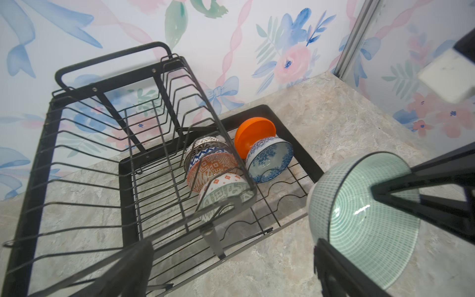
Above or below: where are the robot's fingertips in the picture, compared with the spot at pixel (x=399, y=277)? above
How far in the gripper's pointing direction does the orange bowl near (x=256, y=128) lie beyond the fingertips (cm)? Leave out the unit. 33
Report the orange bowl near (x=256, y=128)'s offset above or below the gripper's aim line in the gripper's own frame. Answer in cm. down by 5
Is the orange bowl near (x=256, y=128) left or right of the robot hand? right
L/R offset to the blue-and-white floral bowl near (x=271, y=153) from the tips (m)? right by 0.09
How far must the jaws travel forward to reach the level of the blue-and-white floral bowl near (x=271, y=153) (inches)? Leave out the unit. 12
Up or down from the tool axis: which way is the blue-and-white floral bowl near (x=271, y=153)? down
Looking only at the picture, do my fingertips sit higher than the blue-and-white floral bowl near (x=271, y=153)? no
